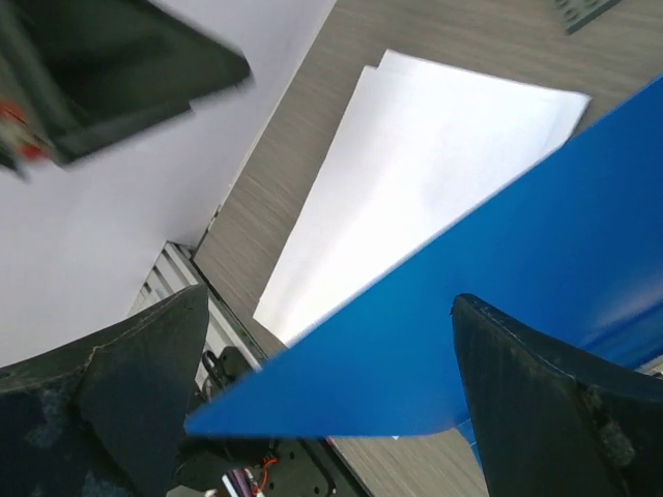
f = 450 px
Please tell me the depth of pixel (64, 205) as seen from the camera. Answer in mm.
Close to 534 mm.
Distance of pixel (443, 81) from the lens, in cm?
It's roughly 41 cm from the lens.
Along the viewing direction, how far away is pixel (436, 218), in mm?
That's 387 mm.
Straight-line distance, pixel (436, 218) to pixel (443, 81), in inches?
It's about 5 in.
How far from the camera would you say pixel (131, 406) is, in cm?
It's about 10 cm away.
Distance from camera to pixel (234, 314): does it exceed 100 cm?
No
